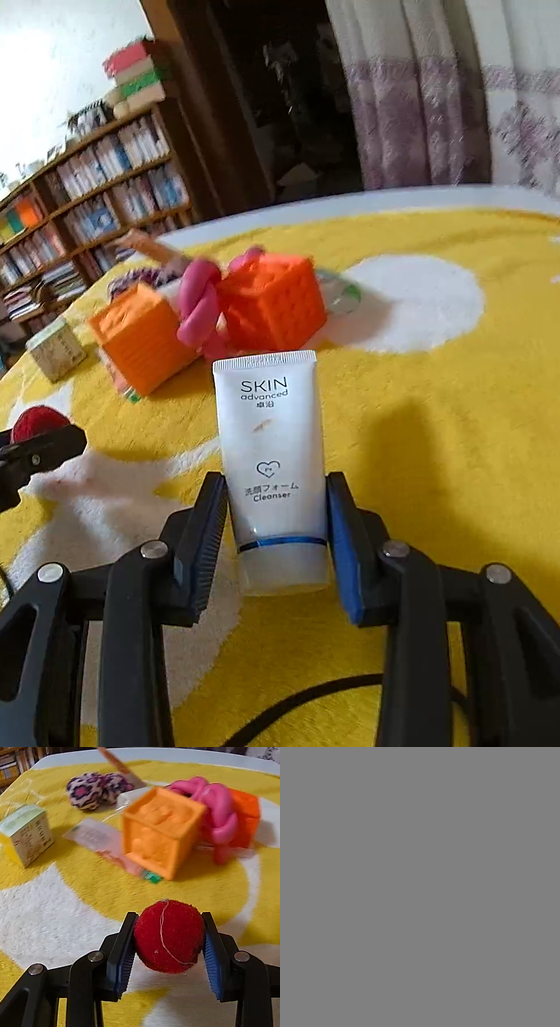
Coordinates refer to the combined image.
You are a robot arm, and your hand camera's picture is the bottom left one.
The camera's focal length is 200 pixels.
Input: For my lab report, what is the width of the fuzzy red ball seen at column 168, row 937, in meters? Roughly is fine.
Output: 0.04m.
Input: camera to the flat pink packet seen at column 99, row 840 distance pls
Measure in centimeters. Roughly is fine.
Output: 20cm.
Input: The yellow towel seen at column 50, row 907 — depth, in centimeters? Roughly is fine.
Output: 15cm.
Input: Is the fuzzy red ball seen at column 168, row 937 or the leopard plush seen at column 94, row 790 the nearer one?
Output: The fuzzy red ball.
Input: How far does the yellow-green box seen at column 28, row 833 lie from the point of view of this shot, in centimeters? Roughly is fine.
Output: 17cm.
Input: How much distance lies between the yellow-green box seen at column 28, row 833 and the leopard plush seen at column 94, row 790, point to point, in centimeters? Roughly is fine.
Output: 10cm.
